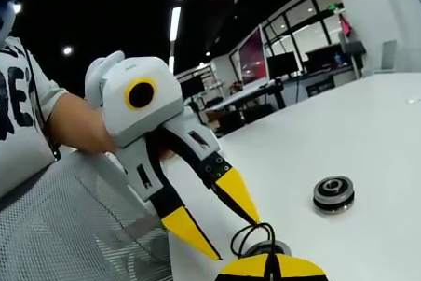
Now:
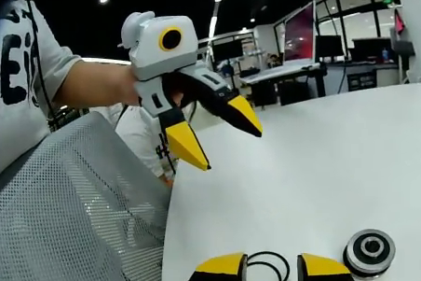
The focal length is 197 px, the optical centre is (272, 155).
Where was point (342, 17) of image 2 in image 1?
[292, 33]
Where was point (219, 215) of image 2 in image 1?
[212, 207]
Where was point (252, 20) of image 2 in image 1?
[208, 53]
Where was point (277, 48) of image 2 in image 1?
[235, 76]
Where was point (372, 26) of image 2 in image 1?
[321, 35]
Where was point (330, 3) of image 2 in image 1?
[278, 22]
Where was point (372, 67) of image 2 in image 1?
[328, 74]
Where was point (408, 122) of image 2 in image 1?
[359, 108]
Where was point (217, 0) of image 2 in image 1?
[172, 39]
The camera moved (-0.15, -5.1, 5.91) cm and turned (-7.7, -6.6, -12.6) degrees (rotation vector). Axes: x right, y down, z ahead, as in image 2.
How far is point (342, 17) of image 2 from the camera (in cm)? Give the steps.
Match in image 1: (292, 33)
Lens distortion: too large to triangulate
Depth ≈ 334.5 cm
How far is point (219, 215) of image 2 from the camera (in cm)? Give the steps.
Match in image 1: (212, 207)
Lens distortion: small
With the camera's turn undone = (212, 207) rotated by (7.7, 6.6, 12.6) degrees = (230, 167)
Parallax in y = 167 - 215 = -48 px
Pixels from centre = 167 - 155 = 12 px
Depth = (focal length × move down - pixels from centre × move ahead) / parallax = (197 × (-5.1) - 12 × 5.91) / (-48) = (-1004.7 - 70.92) / (-48) = -1075.62 / (-48) = 22.4 cm
